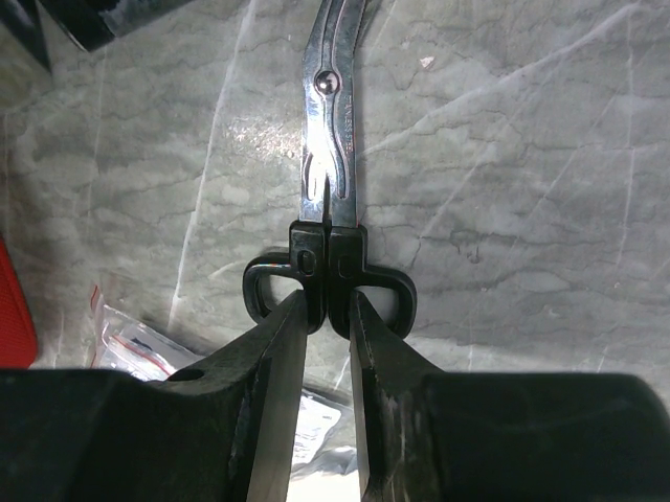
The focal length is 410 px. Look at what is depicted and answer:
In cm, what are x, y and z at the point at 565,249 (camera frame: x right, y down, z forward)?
(6.7, 0.0, 12.3)

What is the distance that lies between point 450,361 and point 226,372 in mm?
102

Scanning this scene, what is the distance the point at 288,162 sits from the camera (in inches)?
5.12

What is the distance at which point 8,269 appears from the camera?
0.594 ft

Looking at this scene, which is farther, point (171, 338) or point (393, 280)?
point (171, 338)

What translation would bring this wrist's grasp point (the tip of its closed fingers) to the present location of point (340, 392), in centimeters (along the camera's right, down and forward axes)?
(0.4, 4.4, 2.8)

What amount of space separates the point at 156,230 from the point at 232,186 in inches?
1.59

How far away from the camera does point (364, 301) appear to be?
0.132 m

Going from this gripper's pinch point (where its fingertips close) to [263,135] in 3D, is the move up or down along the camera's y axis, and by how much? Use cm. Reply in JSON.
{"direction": "up", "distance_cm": 5.4}

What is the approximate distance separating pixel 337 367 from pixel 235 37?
0.410 ft

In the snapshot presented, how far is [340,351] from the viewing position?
165 mm

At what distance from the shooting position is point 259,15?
111mm

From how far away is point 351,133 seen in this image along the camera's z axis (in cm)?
11.9

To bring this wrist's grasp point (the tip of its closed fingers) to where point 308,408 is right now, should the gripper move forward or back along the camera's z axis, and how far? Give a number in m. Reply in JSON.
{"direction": "forward", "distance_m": 0.028}

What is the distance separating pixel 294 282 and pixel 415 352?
0.236 ft

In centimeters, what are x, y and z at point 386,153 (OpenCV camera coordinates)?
(1.3, -2.8, 12.1)

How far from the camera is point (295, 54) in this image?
114 mm

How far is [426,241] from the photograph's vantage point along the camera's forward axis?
0.132m

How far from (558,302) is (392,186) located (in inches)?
2.61

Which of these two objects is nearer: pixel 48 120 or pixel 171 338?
pixel 48 120

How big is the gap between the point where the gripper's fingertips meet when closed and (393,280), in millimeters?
26

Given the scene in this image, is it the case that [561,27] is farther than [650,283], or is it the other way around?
[650,283]

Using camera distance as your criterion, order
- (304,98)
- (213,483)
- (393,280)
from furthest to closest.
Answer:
(393,280) → (304,98) → (213,483)

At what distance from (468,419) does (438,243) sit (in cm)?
10.3

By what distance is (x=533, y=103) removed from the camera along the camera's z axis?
0.348 ft

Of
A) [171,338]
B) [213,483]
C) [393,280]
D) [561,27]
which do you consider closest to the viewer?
[213,483]

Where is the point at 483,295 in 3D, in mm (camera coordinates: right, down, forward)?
(47, 16, 138)
